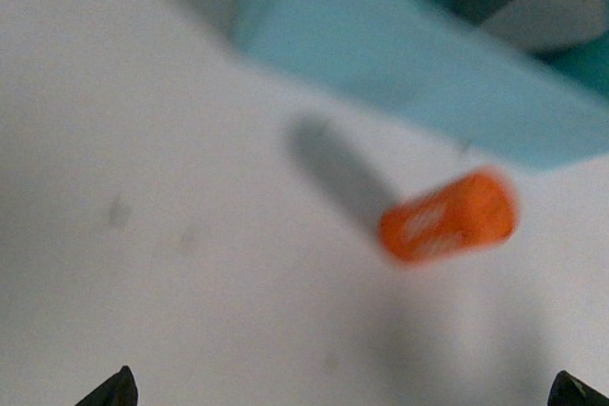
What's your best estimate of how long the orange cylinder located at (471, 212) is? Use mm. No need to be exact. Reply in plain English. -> Roughly 86 mm.
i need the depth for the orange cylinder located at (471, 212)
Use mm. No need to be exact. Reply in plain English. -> I'd say 286 mm.
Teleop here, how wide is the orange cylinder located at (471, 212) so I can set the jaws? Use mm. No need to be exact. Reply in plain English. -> That'd be about 39 mm.
